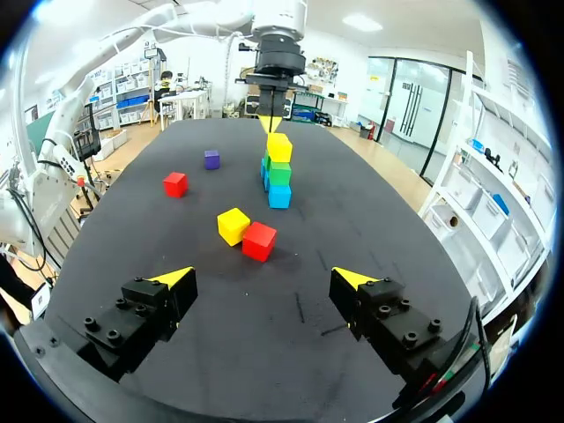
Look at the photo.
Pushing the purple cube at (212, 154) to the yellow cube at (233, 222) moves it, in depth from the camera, closer
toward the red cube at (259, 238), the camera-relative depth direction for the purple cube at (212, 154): closer
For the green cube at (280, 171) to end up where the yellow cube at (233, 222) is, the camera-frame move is 0.06 m to the left, 0.07 m down and 0.06 m back.
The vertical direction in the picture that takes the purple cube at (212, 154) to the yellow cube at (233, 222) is down.
